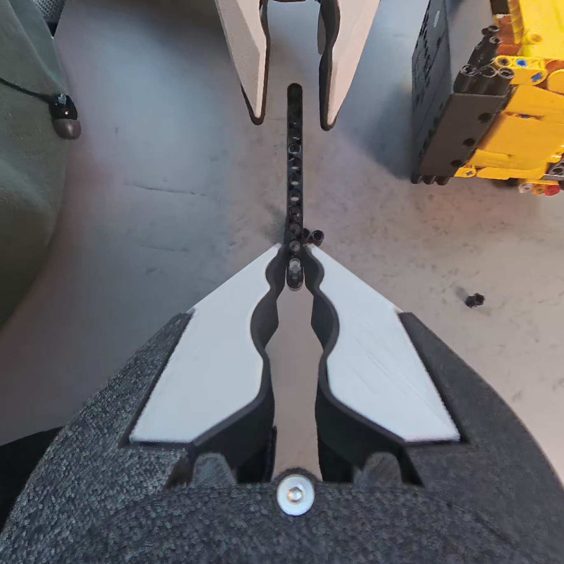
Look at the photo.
**Question:** distance from camera to pixel column 61, row 68?
1. 6.2 in
2. 8.9 in
3. 12.6 in
**Answer:** 2. 8.9 in

**Question:** Checking: how far is pixel column 111, row 188 from my camera right now?
1. 5.3 in
2. 3.5 in
3. 12.0 in
4. 8.0 in
**Answer:** 4. 8.0 in

**Question:** Please report the distance between the lens and pixel column 293, row 532.
1. 0.9 in
2. 4.1 in
3. 1.9 in
**Answer:** 3. 1.9 in

**Question:** Using depth, how far is pixel column 111, row 188 from pixel column 293, row 532?
1. 8.1 in
2. 12.5 in
**Answer:** 1. 8.1 in

**Question:** Given pixel column 124, row 175 and pixel column 189, row 457, return the one farther from the camera.
1. pixel column 189, row 457
2. pixel column 124, row 175
**Answer:** 2. pixel column 124, row 175

